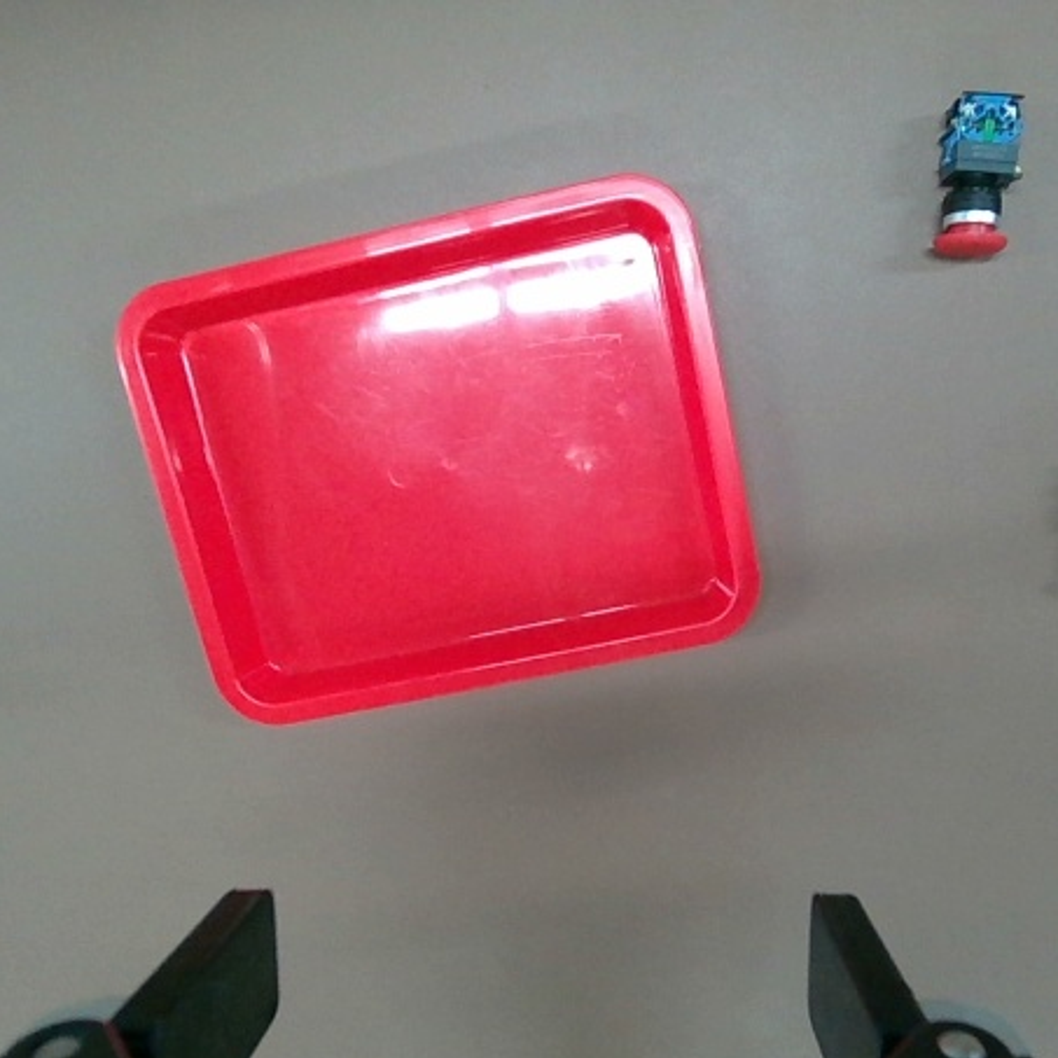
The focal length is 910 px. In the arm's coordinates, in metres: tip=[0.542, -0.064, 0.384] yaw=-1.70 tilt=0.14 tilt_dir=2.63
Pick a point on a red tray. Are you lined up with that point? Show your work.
Red tray: pixel (430, 444)
Where the gripper would land: (619, 532)
Error right in the picture ≈ -0.110 m
Error up in the picture ≈ 0.054 m
Picture right, in the arm's axes = (cos(yaw), sin(yaw)) = (cos(-1.70), sin(-1.70)) = (-0.129, -0.992)
Picture up, in the arm's axes = (-sin(yaw), cos(yaw)) = (0.992, -0.129)
Move = error right × picture right + error up × picture up = -0.110 × (-0.129, -0.992) + 0.054 × (0.992, -0.129) = (0.068, 0.102) m
New position = tip + move = (0.542, -0.064) + (0.068, 0.102) = (0.610, 0.038) m
Length of the move = √(0.068² + 0.102²) = 0.123 m
Lined up (within 0.02 m)? 0.123 ≥ 0.02, so no
